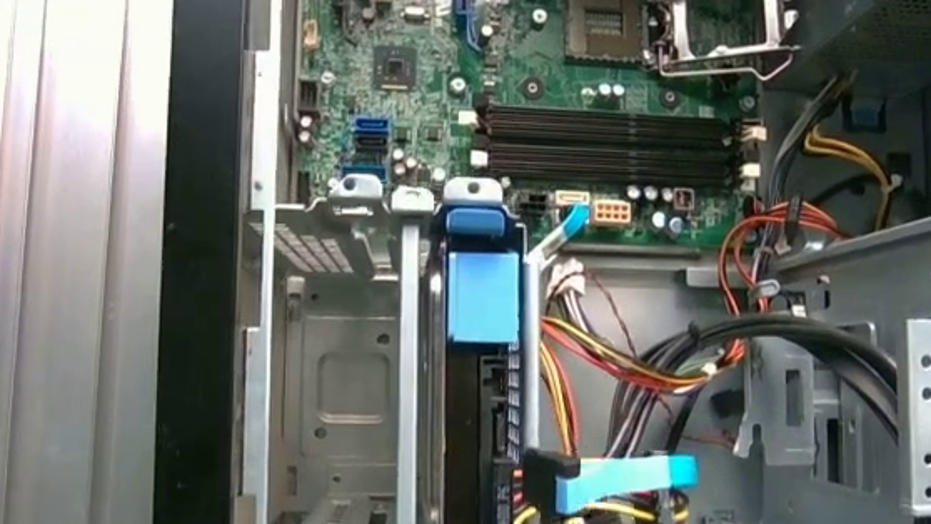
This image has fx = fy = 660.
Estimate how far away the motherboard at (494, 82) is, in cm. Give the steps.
True size ≈ 24.0 cm
Edge pixels: (299, 82), (756, 82)
Size in the image = 756 - 299 = 457 px
Distance = focal length * true size / size in the image = 660 * 24.0 / 457 = 34.7 cm
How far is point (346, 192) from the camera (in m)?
0.19
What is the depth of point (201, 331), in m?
0.17
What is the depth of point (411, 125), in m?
0.34
